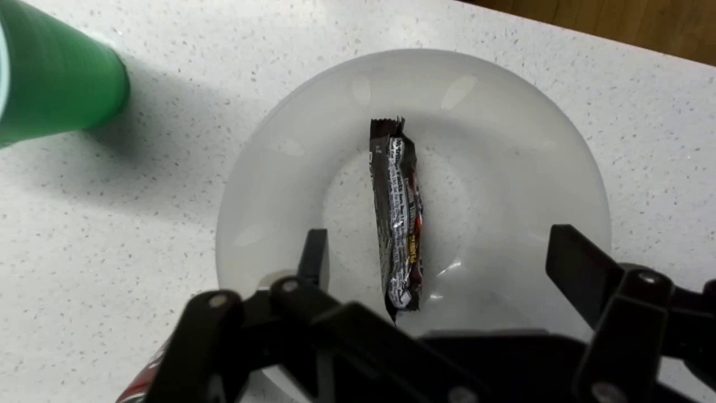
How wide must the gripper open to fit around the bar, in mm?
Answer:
A grasp on the bar requires a jaw opening of about 28 millimeters.
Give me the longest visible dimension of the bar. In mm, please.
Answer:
End to end, the bar spans about 117 millimeters.
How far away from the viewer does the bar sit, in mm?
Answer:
Judging by eye, the bar is 243 millimeters from the camera.
